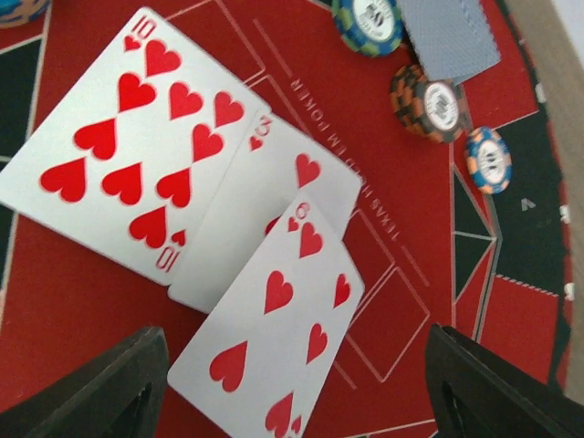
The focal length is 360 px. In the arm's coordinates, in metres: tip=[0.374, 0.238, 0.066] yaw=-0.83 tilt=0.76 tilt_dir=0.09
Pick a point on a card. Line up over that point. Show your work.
Card: pixel (252, 369)
Where the gripper would land: (245, 328)
Gap right in the picture ≈ 0.003 m
Gap up in the picture ≈ -0.014 m
Picture right, in the arm's axes = (cos(yaw), sin(yaw)) = (cos(-0.83), sin(-0.83)) = (0.675, -0.738)
Picture up, in the arm's axes = (-sin(yaw), cos(yaw)) = (0.738, 0.675)
Move = gap right × picture right + gap up × picture up = 0.003 × (0.675, -0.738) + (-0.014) × (0.738, 0.675) = (-0.008, -0.012) m
Goal = tip + move = (0.374, 0.238) + (-0.008, -0.012) = (0.366, 0.226) m
Distance to move = √((-0.008)² + (-0.012)²) = 0.014 m
Lined up to begin with (within 0.02 m)? 0.014 < 0.02, so yes
